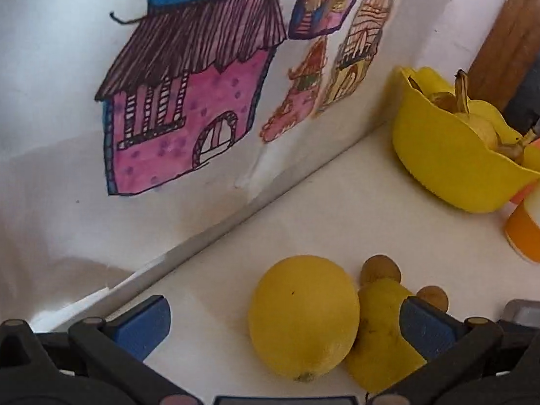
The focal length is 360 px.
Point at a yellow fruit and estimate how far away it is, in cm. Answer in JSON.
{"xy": [305, 312], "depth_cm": 15.0}
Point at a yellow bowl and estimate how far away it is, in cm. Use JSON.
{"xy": [443, 153], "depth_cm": 32.6}
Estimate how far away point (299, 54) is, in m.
0.147
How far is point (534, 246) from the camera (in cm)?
34.9
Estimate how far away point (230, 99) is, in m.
0.132
